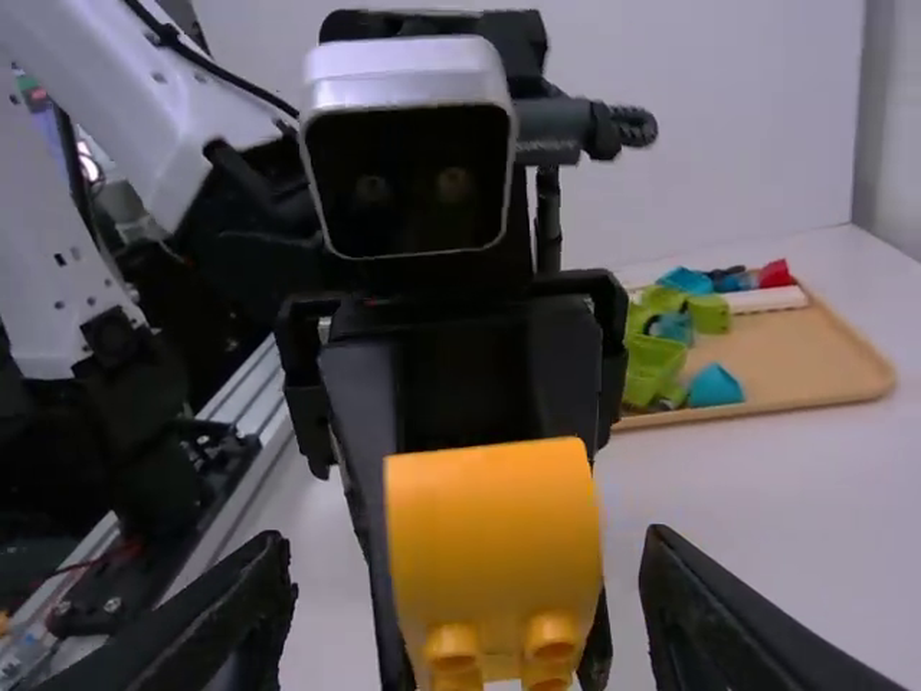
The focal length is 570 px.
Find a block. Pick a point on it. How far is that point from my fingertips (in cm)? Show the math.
Where the fingertips would meet: pixel (466, 559), depth ≈ 9.5 cm
Block: pixel (492, 540), depth ≈ 8.3 cm
Ahead = object depth - fingertip depth = 8.3 - 9.5 = -1.2 cm
Right of the fingertips ≈ 0.4 cm
Down from the fingertips ≈ -0.7 cm
Distance = sqrt(ahead^2 + right^2 + down^2) = sqrt((-1.2)^2 + 0.4^2 + (-0.7)^2) = 1.4 cm
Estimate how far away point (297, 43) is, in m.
0.70
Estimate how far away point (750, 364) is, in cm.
51.2
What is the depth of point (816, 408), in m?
0.44
